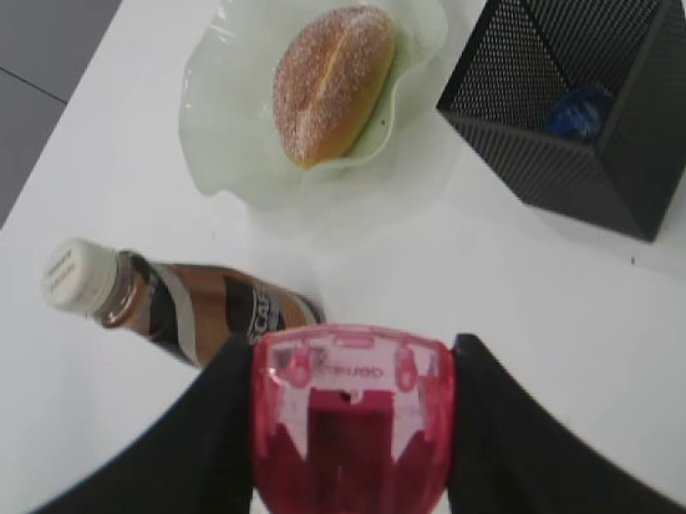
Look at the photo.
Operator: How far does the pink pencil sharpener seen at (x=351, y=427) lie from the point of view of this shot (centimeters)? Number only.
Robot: 10.0
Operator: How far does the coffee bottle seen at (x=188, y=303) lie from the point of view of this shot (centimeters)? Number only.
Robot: 31.5
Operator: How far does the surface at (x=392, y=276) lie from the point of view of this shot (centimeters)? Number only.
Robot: 37.6
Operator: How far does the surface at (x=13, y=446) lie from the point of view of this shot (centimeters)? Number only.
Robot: 55.9
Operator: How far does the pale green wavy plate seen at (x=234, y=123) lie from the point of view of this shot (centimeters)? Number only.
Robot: 46.6
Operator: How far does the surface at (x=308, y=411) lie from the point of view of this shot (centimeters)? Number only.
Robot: 10.0
